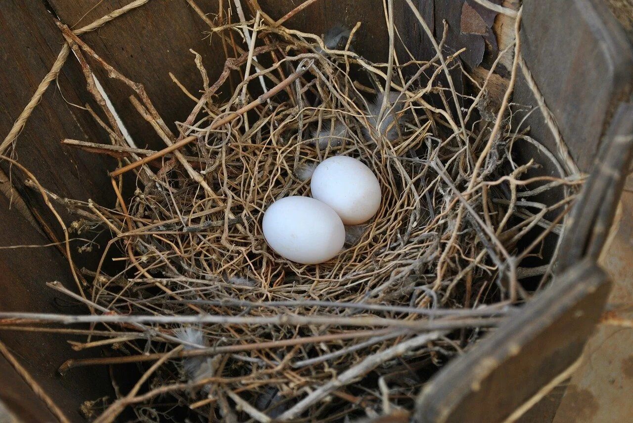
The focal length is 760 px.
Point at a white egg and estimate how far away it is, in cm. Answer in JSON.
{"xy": [303, 230], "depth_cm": 36.3}
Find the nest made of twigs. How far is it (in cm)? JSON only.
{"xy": [350, 294], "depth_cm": 36.5}
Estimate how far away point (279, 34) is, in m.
0.415
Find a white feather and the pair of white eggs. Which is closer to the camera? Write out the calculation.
White feather: at (196, 362), depth ≈ 32.0 cm
Pair of white eggs: at (323, 211), depth ≈ 36.9 cm
Depths: 32.0 < 36.9
Answer: white feather
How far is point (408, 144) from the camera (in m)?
0.403
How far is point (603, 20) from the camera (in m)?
0.279
